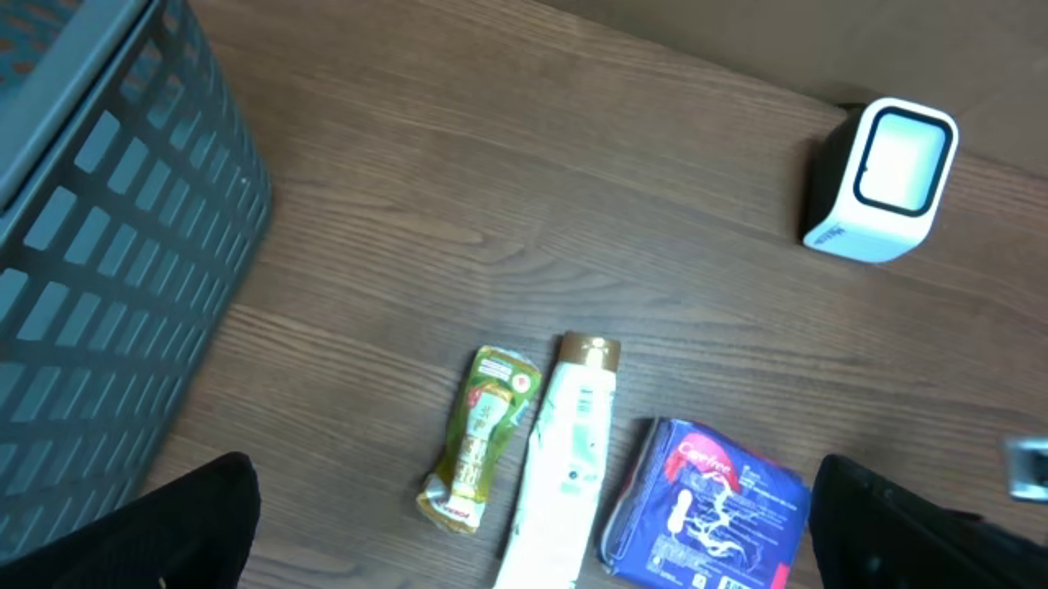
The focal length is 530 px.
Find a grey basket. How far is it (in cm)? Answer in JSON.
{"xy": [136, 188], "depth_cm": 25.3}
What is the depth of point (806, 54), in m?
0.506
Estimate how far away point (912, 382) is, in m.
0.492
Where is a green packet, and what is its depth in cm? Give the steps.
Pixel: (503, 382)
Endpoints: (438, 526), (515, 353)
Span in the image = sqrt((515 - 438)**2 + (526 - 353)**2) = 189 px
Real span ~ 13.7 cm
Distance from the camera = focal length * real span / span in the image = 530 * 13.7 / 189 = 38.4 cm
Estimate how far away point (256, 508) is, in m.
0.093
